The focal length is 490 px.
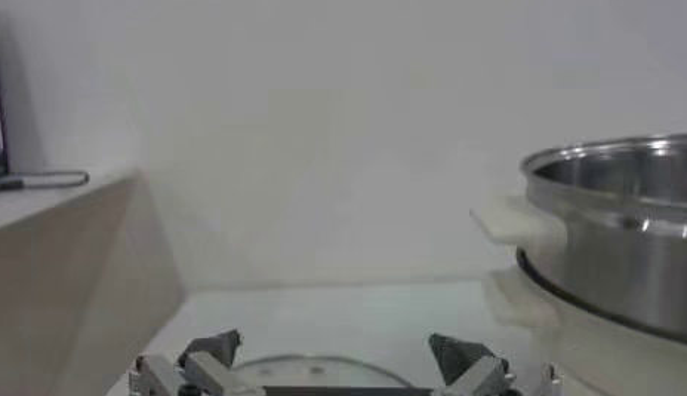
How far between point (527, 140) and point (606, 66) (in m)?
0.132

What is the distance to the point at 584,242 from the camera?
30.1 centimetres

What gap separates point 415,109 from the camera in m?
0.682

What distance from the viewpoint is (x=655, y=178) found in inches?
17.75

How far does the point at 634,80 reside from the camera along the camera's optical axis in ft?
2.160

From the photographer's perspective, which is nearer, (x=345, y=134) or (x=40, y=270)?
(x=345, y=134)

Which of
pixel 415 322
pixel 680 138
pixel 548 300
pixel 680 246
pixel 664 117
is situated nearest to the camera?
pixel 680 246

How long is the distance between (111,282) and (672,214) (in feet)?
2.467

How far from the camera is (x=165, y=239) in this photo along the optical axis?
74.0 centimetres

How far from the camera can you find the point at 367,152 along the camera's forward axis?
69.7 centimetres

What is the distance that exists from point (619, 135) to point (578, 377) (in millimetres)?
450

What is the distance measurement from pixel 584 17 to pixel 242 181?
1.661 ft

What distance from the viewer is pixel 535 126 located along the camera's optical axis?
678 mm

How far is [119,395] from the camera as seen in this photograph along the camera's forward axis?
502 mm

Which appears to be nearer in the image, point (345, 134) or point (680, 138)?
point (680, 138)

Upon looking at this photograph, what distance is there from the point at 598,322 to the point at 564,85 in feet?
1.485

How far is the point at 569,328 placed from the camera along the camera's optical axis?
1.068 ft

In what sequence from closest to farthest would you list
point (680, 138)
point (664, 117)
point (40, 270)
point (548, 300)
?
point (548, 300), point (680, 138), point (664, 117), point (40, 270)

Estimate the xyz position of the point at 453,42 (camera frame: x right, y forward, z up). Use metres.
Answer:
(0.145, 0.663, 0.205)

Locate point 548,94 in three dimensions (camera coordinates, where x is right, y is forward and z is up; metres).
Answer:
(0.272, 0.669, 0.137)

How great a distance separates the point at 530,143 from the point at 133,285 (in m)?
0.634

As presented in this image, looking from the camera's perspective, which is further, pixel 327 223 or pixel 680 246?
pixel 327 223

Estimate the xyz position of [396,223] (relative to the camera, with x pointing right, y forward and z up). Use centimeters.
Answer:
(7.5, 71.5, -3.7)
